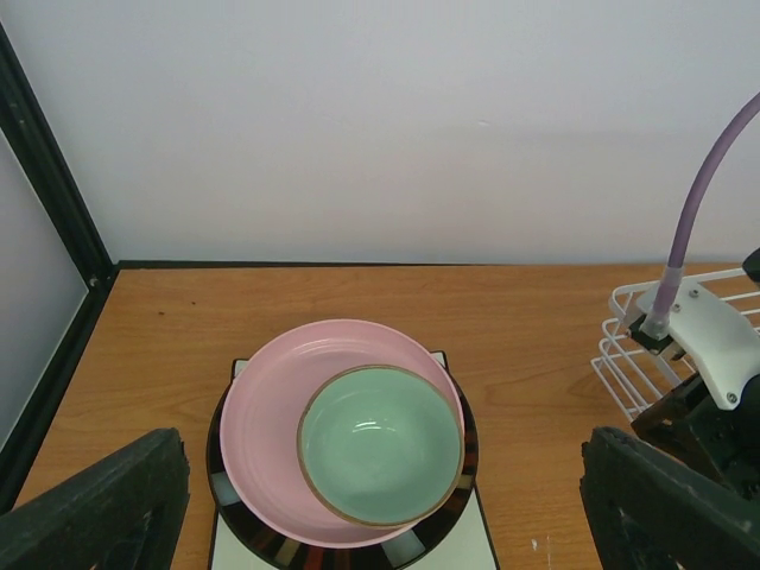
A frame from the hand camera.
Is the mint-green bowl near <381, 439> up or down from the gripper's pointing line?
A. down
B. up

A

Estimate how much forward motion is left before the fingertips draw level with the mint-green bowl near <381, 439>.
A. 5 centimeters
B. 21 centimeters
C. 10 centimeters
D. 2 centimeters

B

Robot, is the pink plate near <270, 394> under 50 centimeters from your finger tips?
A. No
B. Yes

B

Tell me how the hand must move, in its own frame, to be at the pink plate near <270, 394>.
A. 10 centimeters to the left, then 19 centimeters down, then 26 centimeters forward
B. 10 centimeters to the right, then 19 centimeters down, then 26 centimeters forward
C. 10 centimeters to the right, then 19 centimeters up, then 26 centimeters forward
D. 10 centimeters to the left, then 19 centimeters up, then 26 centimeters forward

A

